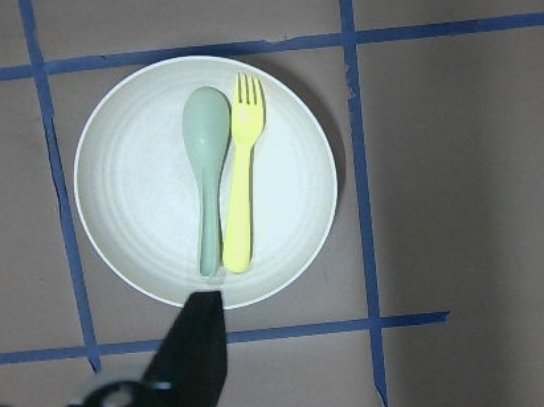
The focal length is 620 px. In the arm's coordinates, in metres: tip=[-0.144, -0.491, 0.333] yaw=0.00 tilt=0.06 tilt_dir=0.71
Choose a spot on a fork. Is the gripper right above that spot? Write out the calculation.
Fork: at (249, 103)
Where the gripper would land: (370, 131)
Gap right in the image ≈ -0.094 m
Gap up in the image ≈ 0.024 m
Image right, in the arm's axes = (cos(yaw), sin(yaw)) = (cos(0.00), sin(0.00)) = (1.000, 0.000)
Image up, in the arm's axes = (-sin(yaw), cos(yaw)) = (0.000, 1.000)
Move = gap right × image right + gap up × image up = -0.094 × (1.000, 0.000) + 0.024 × (0.000, 1.000) = (-0.094, 0.024) m
Target = tip + move = (-0.144, -0.491) + (-0.094, 0.024) = (-0.238, -0.467) m
Length of the move = √((-0.094)² + 0.024²) = 0.097 m
Lined up (within 0.02 m)? 0.097 ≥ 0.02, so no
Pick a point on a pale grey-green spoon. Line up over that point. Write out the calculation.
Pale grey-green spoon: at (204, 111)
Where the gripper would land: (370, 131)
Gap right in the image ≈ -0.129 m
Gap up in the image ≈ 0.019 m
Image right, in the arm's axes = (cos(yaw), sin(yaw)) = (cos(0.00), sin(0.00)) = (1.000, 0.000)
Image up, in the arm's axes = (-sin(yaw), cos(yaw)) = (0.000, 1.000)
Move = gap right × image right + gap up × image up = -0.129 × (1.000, 0.000) + 0.019 × (0.000, 1.000) = (-0.129, 0.019) m
Target = tip + move = (-0.144, -0.491) + (-0.129, 0.019) = (-0.273, -0.472) m
Length of the move = √((-0.129)² + 0.019²) = 0.130 m
Lined up already (within 0.02 m)? 0.130 ≥ 0.02, so no
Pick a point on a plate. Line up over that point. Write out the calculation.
Plate: at (134, 180)
Where the gripper would land: (370, 131)
Gap right in the image ≈ -0.191 m
Gap up in the image ≈ -0.037 m
Image right, in the arm's axes = (cos(yaw), sin(yaw)) = (cos(0.00), sin(0.00)) = (1.000, 0.000)
Image up, in the arm's axes = (-sin(yaw), cos(yaw)) = (0.000, 1.000)
Move = gap right × image right + gap up × image up = -0.191 × (1.000, 0.000) + (-0.037) × (0.000, 1.000) = (-0.191, -0.037) m
Target = tip + move = (-0.144, -0.491) + (-0.191, -0.037) = (-0.335, -0.528) m
Length of the move = √((-0.191)² + (-0.037)²) = 0.195 m
Lined up already (within 0.02 m)? 0.195 ≥ 0.02, so no
